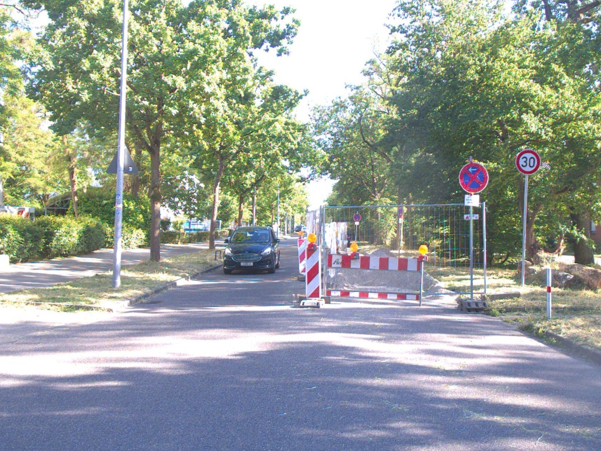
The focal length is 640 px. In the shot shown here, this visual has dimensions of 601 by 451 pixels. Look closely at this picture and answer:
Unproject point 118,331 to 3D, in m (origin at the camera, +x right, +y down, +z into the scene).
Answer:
(-2.87, 1.59, 10.15)

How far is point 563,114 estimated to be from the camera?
19.9 metres

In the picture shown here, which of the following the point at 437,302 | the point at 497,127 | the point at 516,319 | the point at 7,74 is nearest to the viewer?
the point at 516,319

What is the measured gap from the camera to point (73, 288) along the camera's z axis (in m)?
15.5

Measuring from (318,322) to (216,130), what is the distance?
15.1 meters

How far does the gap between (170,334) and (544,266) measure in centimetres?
1148

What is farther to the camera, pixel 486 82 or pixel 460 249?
pixel 460 249

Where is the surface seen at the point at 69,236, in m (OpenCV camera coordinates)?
(-9.52, 0.43, 26.59)

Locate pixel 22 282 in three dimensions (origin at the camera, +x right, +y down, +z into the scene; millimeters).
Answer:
(-7183, 1407, 16699)

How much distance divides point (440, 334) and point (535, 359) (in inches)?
78.5

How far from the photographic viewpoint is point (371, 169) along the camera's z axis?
177 ft

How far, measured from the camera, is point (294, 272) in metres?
23.4

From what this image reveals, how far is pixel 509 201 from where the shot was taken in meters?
25.2

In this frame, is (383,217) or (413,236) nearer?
(413,236)

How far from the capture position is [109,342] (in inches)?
360

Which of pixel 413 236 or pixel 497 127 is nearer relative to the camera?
pixel 497 127

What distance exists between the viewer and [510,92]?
21.3 m

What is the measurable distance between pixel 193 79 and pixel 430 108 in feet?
25.3

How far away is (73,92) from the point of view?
21543mm

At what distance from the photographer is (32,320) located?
11239mm

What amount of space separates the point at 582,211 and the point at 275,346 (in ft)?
56.8

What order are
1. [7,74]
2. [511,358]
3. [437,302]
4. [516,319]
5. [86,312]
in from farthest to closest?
1. [7,74]
2. [437,302]
3. [86,312]
4. [516,319]
5. [511,358]

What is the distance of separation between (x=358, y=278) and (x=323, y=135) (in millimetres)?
34941
